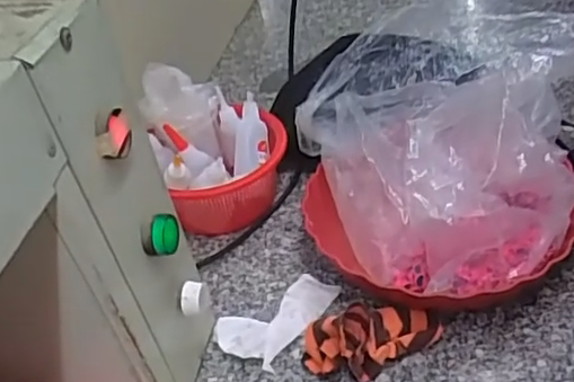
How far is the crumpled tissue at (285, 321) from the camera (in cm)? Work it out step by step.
Edge pixels: (308, 274), (235, 356)
Real size ≈ 9.4 cm
Apparent size = sqrt((308 - 235)^2 + (356 - 274)^2) = 110 px
Focal length ≈ 650 px
Distance = focal length * real size / apparent size = 650 * 9.4 / 110 = 55.5 cm
